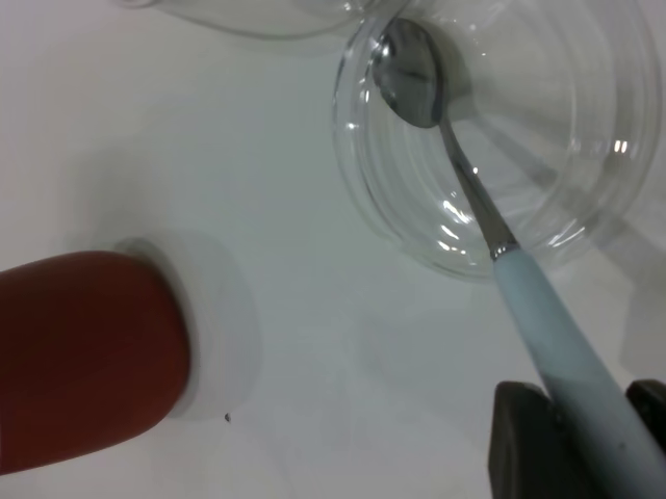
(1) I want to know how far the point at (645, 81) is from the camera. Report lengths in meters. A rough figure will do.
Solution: ~0.15 m
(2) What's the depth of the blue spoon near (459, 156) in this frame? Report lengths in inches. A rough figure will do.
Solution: ~8 in
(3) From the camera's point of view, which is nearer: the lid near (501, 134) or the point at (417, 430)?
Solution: The lid near (501, 134)
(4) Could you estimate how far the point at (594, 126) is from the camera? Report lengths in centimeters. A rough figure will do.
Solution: ~16 cm
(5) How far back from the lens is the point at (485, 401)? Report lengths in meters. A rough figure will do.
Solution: ~0.20 m
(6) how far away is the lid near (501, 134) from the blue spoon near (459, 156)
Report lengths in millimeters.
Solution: ~15 mm
